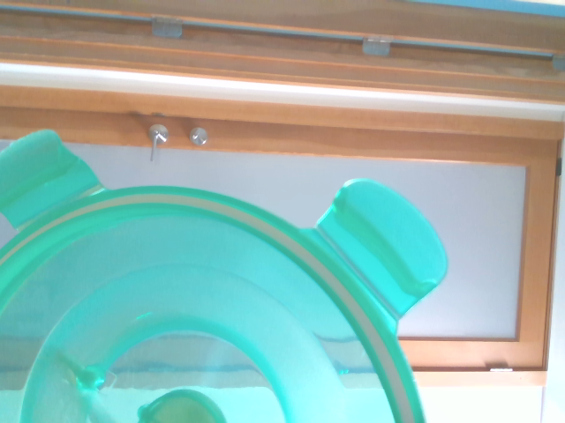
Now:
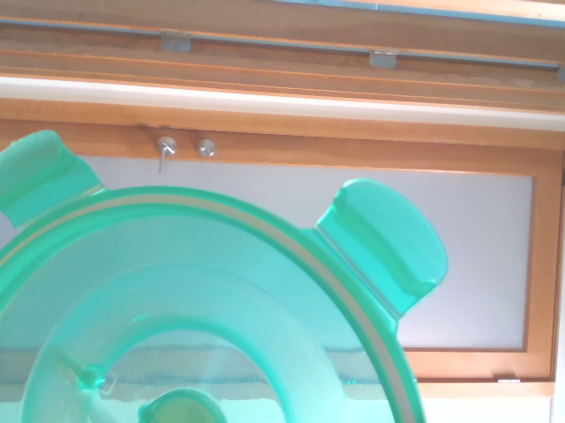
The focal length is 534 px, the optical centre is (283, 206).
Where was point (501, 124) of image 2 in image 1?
[495, 114]
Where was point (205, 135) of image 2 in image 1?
[197, 123]
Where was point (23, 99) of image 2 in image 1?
[13, 85]
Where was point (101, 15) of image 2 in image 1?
[92, 0]
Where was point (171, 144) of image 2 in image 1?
[163, 132]
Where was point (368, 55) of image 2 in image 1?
[362, 42]
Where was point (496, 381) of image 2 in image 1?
[489, 370]
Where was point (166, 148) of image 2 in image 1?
[158, 136]
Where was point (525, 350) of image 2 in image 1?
[518, 339]
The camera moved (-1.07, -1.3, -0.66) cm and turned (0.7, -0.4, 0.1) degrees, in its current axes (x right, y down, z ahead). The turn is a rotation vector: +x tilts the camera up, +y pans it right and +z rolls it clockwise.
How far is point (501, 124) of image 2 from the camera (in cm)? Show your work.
Match in image 1: (495, 114)
Lens distortion: small
Corrected for the turn = (495, 114) rotated by (-0.7, 0.4, -0.1) degrees = (499, 120)
Shift in y = 120 - 124 = -4 px, too small to triangulate
Depth ≈ 178.6 cm
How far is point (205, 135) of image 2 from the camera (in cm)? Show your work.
Match in image 1: (197, 123)
Lens distortion: small
Corrected for the turn = (197, 123) rotated by (-0.7, 0.4, -0.1) degrees = (201, 130)
Shift in y = 130 - 135 = -5 px, too small to triangulate
Depth ≈ 165.2 cm
